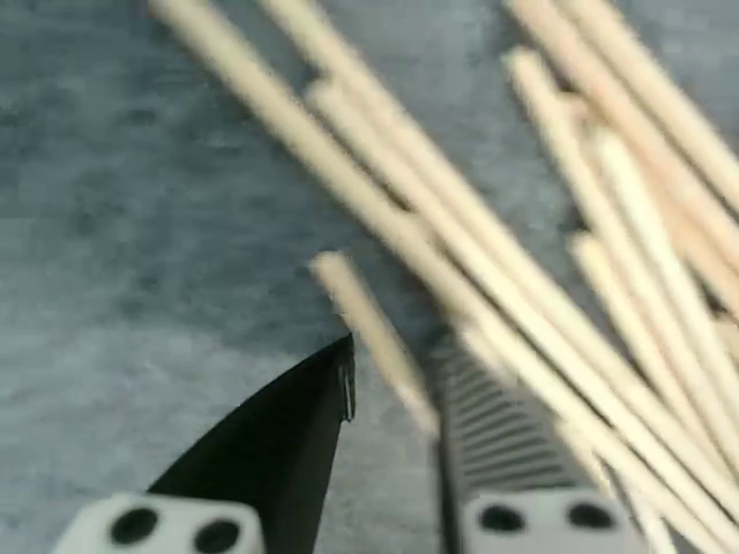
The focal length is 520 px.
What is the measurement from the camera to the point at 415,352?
117mm

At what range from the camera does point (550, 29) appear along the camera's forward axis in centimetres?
8.8

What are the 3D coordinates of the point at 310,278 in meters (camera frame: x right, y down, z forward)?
(-0.013, 0.001, 0.111)

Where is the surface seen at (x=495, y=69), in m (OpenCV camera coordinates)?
(0.023, -0.037, 0.094)

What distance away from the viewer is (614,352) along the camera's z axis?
11.3cm

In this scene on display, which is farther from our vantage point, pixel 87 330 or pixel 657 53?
pixel 87 330

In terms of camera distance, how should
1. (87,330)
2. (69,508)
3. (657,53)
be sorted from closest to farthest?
(657,53)
(87,330)
(69,508)

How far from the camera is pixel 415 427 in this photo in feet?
0.413

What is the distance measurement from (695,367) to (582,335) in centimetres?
2.6

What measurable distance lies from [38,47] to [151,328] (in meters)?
0.059

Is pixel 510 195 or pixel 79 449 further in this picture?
pixel 79 449

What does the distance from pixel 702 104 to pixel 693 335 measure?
1.82 inches

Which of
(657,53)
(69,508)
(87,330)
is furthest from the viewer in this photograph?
(69,508)

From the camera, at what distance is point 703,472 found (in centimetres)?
12.0

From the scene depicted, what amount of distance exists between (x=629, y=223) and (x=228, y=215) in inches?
3.09

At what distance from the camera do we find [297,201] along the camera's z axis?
4.12 inches

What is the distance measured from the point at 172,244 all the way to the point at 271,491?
0.054 m

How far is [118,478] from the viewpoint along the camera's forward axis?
13.4cm

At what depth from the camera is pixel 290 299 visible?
113 mm

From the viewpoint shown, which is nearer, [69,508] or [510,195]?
[510,195]

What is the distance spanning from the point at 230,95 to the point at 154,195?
0.026 metres

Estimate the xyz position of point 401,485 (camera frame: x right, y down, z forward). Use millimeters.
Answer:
(8, 53, 133)

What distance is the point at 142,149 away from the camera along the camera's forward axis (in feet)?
0.332
